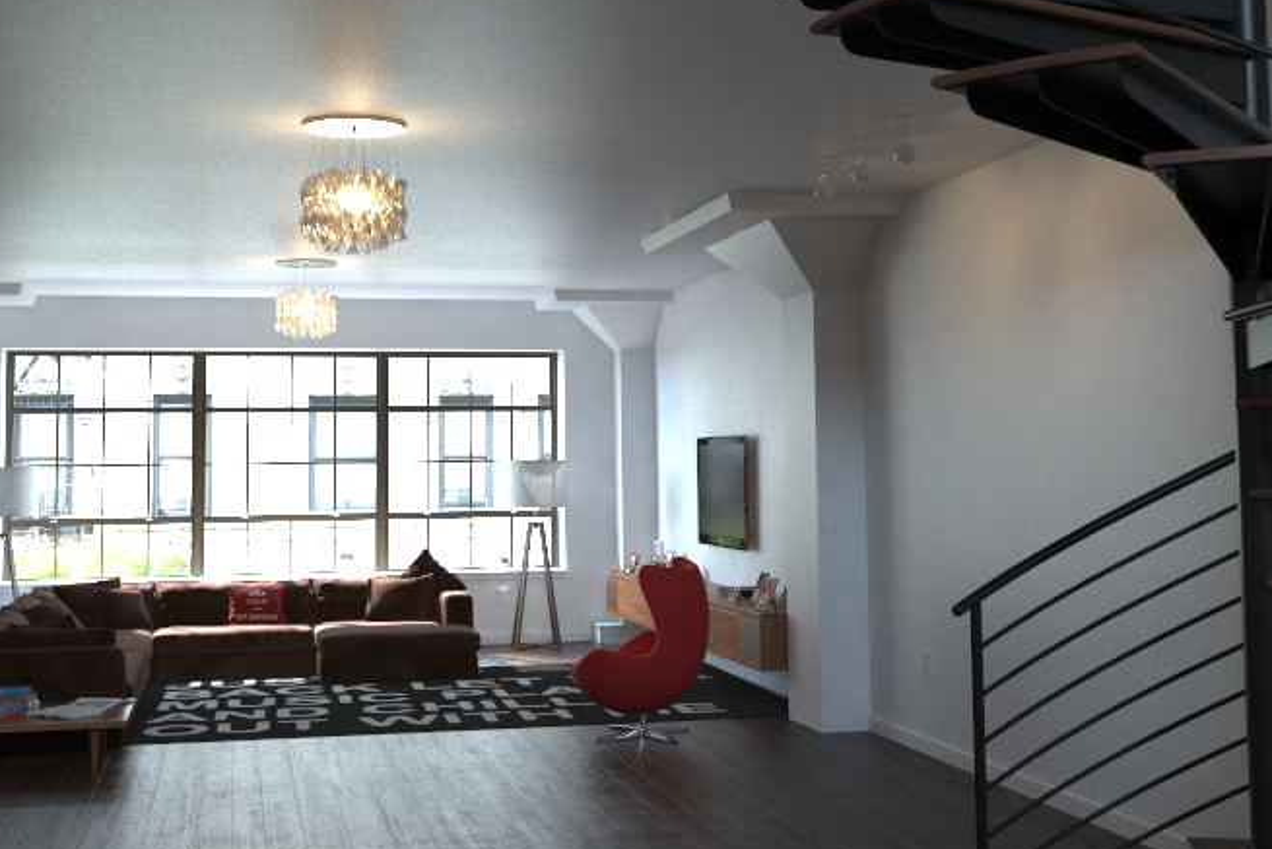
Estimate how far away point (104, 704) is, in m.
9.379
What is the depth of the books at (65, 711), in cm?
902.6
